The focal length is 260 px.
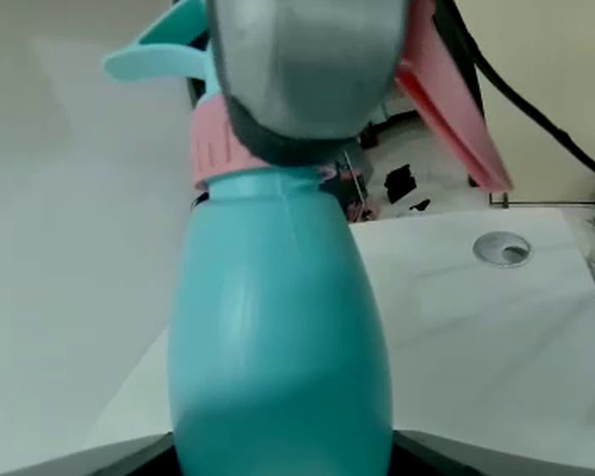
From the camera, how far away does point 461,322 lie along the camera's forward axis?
0.669ft

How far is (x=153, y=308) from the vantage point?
3.383 feet

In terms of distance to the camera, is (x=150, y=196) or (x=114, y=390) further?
(x=150, y=196)

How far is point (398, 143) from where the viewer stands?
3.151 m

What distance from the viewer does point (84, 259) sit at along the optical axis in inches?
32.98

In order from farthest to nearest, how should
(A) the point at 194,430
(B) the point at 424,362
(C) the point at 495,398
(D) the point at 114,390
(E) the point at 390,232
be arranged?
(D) the point at 114,390 > (E) the point at 390,232 > (B) the point at 424,362 > (C) the point at 495,398 > (A) the point at 194,430

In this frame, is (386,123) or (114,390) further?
(386,123)

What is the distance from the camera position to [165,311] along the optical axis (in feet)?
3.521

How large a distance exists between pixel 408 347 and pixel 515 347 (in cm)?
9.2

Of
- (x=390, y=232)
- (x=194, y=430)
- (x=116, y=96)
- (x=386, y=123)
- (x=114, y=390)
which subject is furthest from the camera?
(x=386, y=123)

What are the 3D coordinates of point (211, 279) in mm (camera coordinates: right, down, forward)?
(-19, 9, 55)

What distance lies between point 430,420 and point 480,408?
0.125 ft

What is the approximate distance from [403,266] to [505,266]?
0.375ft

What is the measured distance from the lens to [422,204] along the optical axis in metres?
1.813

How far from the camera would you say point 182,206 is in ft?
4.118

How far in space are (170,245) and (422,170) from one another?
7.118 feet

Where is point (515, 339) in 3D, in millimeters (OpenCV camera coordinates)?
(186, 72, 167)

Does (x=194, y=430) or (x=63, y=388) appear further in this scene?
(x=63, y=388)

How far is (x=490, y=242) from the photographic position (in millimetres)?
273

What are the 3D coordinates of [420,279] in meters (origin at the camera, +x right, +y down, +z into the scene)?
(0.137, 0.041, 0.269)

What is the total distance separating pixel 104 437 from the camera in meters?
0.249

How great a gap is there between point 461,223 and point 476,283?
0.116m

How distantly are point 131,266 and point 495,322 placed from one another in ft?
3.943
